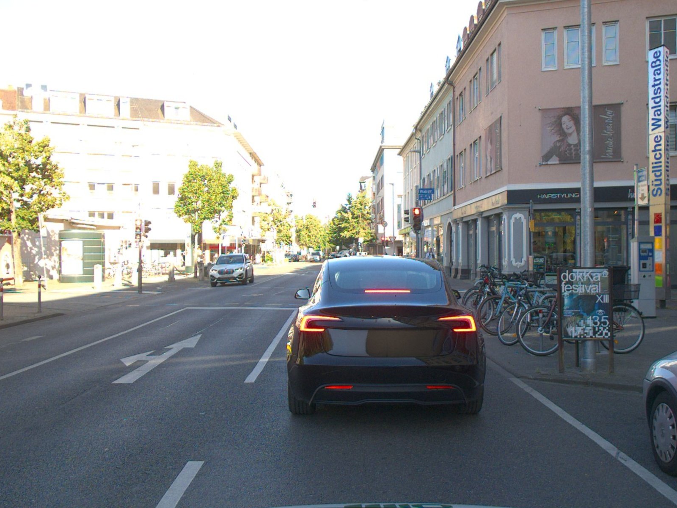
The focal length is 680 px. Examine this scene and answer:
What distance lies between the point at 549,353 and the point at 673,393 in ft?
16.7

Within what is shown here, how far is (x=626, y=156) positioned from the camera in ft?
84.1

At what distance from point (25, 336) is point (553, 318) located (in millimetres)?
10535

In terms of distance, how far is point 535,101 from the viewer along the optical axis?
26814mm

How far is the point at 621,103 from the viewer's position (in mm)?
25665

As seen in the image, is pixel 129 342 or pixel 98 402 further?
pixel 129 342

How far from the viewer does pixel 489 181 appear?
30703 millimetres

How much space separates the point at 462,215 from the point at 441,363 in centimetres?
3165

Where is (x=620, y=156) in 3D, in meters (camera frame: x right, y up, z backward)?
(10.78, 3.55, -25.73)

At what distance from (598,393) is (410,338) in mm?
2850

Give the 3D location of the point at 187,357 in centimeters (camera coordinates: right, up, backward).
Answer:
(-220, -144, -1006)

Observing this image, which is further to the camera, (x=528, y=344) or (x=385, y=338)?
(x=528, y=344)

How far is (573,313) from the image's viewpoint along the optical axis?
27.8 feet

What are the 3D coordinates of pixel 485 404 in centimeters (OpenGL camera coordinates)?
(136, -132, -625)

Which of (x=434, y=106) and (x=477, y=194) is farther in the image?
(x=434, y=106)

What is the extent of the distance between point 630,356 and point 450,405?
15.2ft

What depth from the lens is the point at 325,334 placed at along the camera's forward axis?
5766mm

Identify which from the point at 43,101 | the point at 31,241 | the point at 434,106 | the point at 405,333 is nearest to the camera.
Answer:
the point at 405,333

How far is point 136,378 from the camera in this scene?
8.49m

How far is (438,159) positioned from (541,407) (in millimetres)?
40188

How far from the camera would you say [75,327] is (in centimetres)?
1544

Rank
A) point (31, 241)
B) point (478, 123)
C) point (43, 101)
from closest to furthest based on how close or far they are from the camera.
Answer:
point (478, 123) < point (31, 241) < point (43, 101)

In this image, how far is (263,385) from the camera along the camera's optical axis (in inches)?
311
